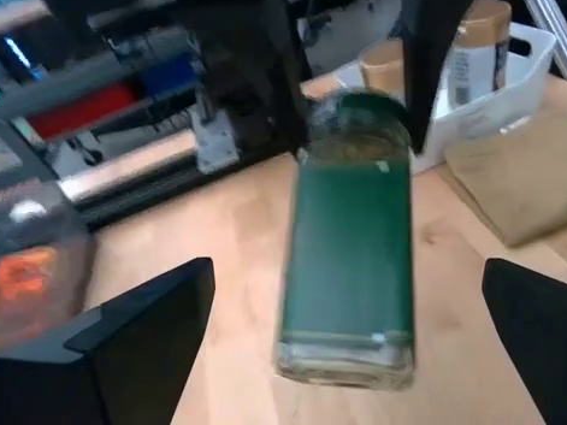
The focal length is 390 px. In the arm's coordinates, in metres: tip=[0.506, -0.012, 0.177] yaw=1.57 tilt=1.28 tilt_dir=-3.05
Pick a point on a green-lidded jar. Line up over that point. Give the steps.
Green-lidded jar: pixel (344, 336)
Going straight down, the gripper lands at: (359, 302)
Offset right in the picture ≈ -0.006 m
Offset up in the picture ≈ -0.008 m
Picture right, in the arm's axes = (cos(yaw), sin(yaw)) = (cos(1.57), sin(1.57)) = (0.001, 1.000)
Picture up, in the arm's axes = (-sin(yaw), cos(yaw)) = (-1.000, 0.001)
Move = offset right × picture right + offset up × picture up = -0.006 × (0.001, 1.000) + (-0.008) × (-1.000, 0.001) = (0.008, -0.006) m
Goal = tip + move = (0.506, -0.012) + (0.008, -0.006) = (0.514, -0.018) m
Distance to move = √(0.008² + (-0.006)²) = 0.010 m
Lined up before moving (within 0.02 m)? 0.010 < 0.02, so yes
